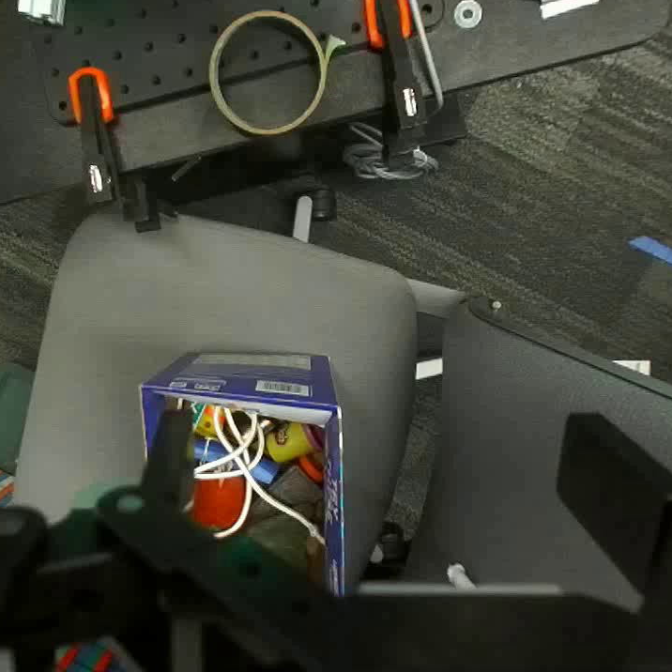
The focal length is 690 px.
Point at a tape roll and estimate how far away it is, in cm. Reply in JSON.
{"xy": [215, 58], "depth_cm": 50.4}
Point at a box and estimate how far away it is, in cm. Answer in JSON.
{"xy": [278, 384], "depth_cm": 62.5}
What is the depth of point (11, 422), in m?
1.215
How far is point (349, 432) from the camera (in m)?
0.774
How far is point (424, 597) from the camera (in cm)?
9.7
